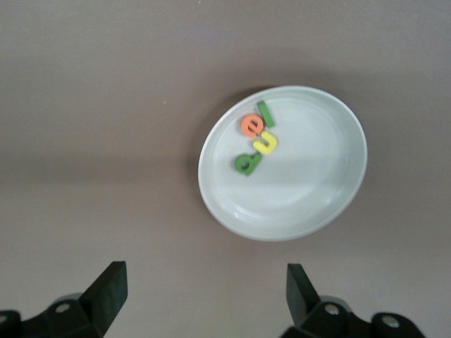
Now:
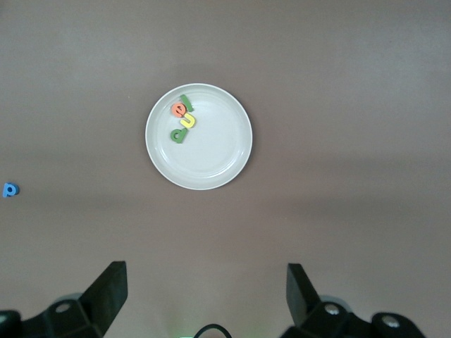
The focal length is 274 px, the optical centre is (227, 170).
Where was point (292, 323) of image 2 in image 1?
on the gripper
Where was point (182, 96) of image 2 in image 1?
[261, 104]
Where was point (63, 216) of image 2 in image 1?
[63, 272]
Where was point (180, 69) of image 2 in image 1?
[259, 56]
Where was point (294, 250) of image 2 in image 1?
[380, 295]
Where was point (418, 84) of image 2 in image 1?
out of view
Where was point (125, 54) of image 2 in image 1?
[160, 25]
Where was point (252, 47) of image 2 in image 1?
[387, 21]
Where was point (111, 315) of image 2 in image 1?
on the gripper
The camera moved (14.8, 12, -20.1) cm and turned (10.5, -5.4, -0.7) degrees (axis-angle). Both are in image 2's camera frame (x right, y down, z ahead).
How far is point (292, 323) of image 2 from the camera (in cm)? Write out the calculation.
Match in image 1: it moves with the camera, so can't triangulate
Depth ≈ 63.3 cm
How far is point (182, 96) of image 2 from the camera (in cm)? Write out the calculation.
Match in image 1: (261, 104)
Lens distortion: small
Corrected for the turn = (261, 104) rotated by (-10.5, 5.4, 0.7) degrees = (287, 155)
Disparity in x = 287 - 182 = 105 px
Pixels from centre = 287 - 227 = 60 px
Depth = (focal length × move right - pixels from centre × move ahead) / disparity = (274 × 14.8 - 60 × (-20.1)) / 105 = (4055.2 - (-1206)) / 105 = 5261.2 / 105 = 50.1 cm
